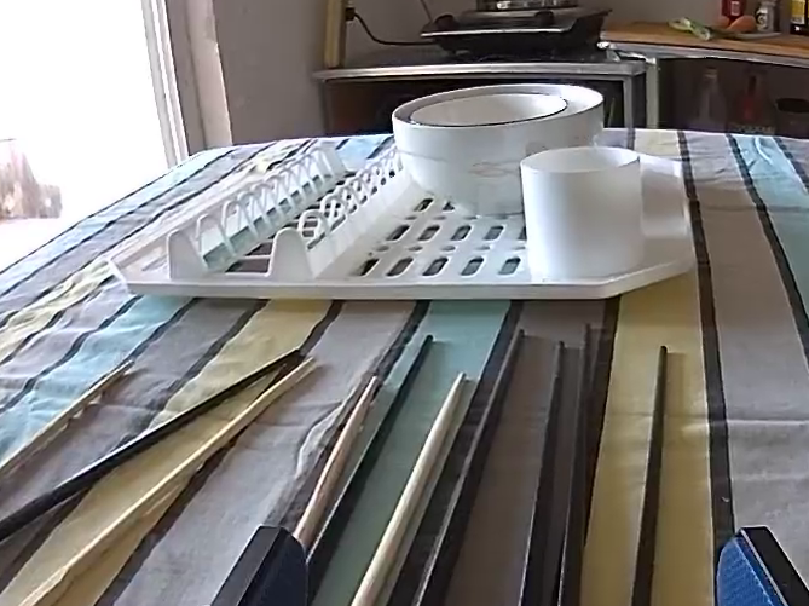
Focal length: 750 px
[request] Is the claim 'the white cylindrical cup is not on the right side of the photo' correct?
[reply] No.
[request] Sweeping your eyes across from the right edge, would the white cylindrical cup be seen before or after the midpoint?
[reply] Before.
